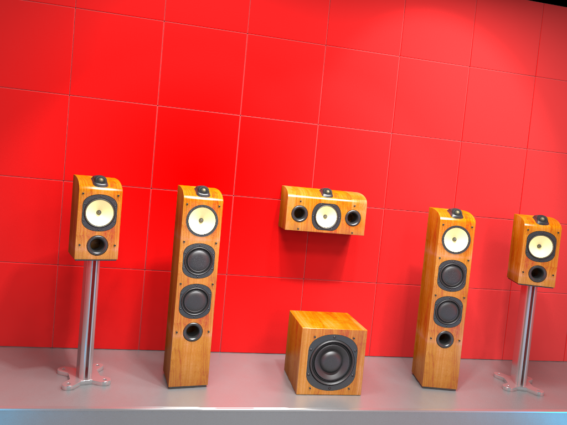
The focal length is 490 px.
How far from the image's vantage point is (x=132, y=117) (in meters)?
2.93

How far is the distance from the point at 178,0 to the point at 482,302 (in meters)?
2.81

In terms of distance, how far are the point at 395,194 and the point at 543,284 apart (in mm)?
1024

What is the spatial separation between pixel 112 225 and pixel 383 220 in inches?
67.8

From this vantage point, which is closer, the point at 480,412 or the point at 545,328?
the point at 480,412

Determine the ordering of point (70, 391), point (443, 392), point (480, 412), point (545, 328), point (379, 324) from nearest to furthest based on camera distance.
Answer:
point (70, 391)
point (480, 412)
point (443, 392)
point (379, 324)
point (545, 328)

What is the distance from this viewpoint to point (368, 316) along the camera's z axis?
3284 millimetres

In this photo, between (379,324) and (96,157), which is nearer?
(96,157)

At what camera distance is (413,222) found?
330cm

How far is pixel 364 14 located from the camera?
3138mm

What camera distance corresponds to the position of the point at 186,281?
250 centimetres

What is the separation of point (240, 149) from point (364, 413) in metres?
1.66

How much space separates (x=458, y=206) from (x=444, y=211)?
55 centimetres

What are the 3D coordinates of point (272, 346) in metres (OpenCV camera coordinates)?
(-0.07, 0.87, 3.18)

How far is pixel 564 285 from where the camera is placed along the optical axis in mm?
3541

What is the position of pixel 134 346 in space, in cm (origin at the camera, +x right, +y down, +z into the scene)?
(-91, 83, 302)

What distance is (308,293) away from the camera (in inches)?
126

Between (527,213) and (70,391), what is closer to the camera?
(70,391)

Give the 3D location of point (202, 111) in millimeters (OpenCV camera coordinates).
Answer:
(-492, -617, 2998)

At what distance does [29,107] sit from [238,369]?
6.35 feet

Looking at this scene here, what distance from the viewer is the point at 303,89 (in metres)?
3.10

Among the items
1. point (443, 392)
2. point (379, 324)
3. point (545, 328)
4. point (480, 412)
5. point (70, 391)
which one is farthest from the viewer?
point (545, 328)

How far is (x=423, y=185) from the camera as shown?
3.29 m
